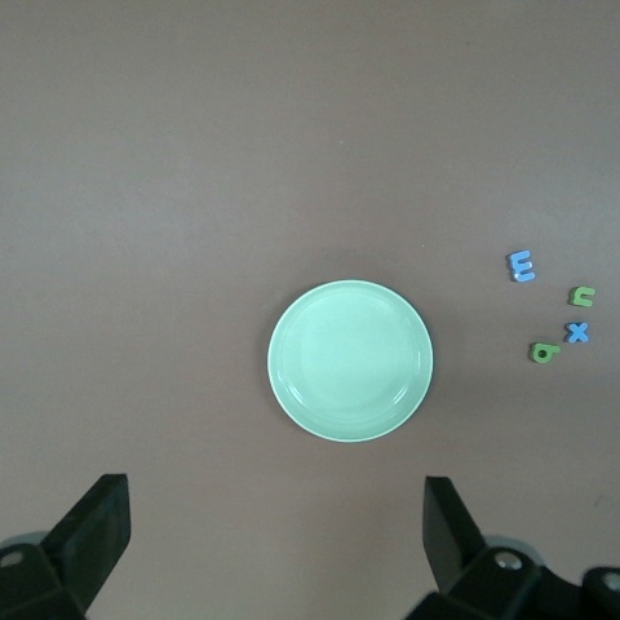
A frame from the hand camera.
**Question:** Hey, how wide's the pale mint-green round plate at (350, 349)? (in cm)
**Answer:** It's about 19.9 cm across.

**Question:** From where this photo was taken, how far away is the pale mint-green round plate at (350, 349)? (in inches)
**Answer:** Looks like 24.7 in.

